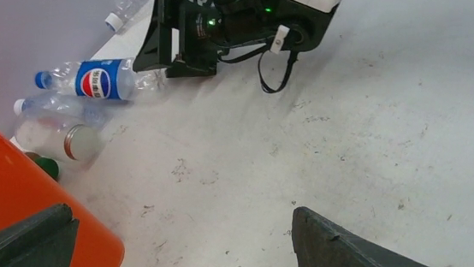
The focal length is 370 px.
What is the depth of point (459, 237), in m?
0.344
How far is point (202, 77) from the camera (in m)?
0.582
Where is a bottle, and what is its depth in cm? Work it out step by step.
Pixel: (53, 133)
Edge pixels: (52, 157), (64, 114)
Apparent span = sqrt((64 - 52)**2 + (157 - 114)**2) = 45 px
Physical span ~ 7.1 cm
Distance = focal length * physical span / apparent span = 370 * 7.1 / 45 = 58.4 cm
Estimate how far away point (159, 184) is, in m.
0.500
